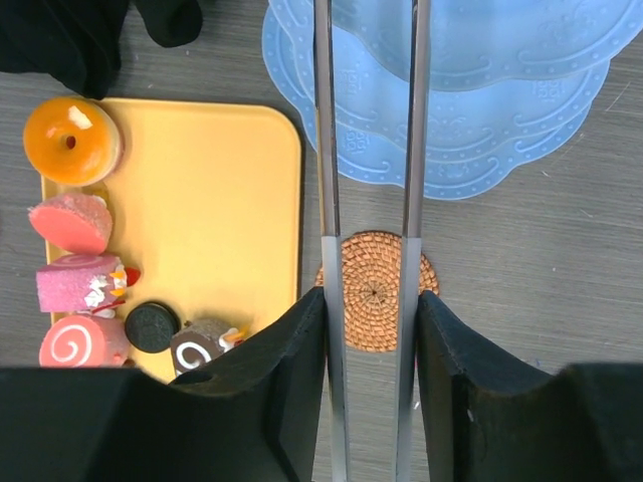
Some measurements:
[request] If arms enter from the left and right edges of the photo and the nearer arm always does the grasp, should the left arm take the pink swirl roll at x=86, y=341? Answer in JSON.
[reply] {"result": "yes"}
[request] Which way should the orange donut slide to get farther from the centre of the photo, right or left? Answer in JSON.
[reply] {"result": "left"}
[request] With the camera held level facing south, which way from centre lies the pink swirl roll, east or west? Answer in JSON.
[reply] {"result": "east"}
